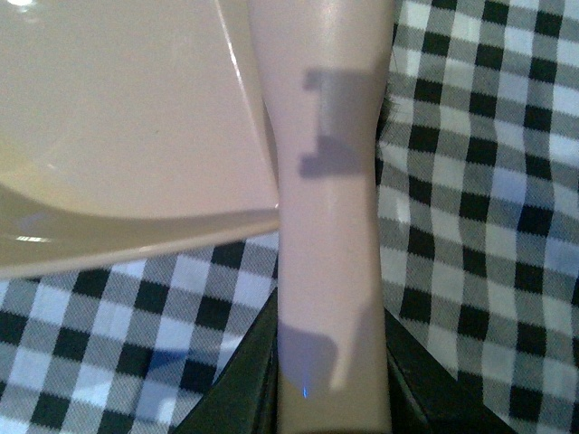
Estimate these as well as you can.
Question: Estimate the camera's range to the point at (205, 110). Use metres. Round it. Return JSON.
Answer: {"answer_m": 0.13}

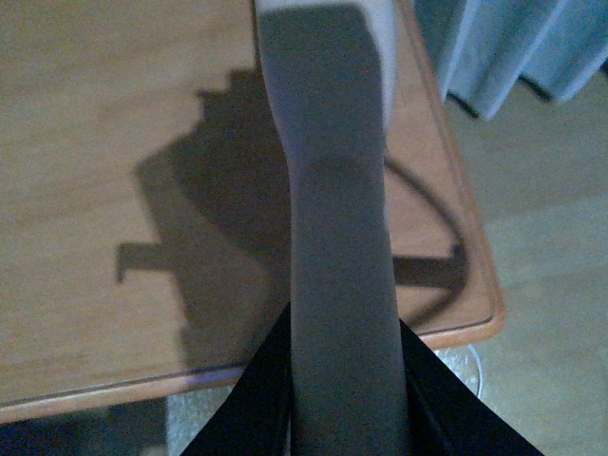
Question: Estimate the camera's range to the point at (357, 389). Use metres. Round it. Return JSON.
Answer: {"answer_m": 0.07}

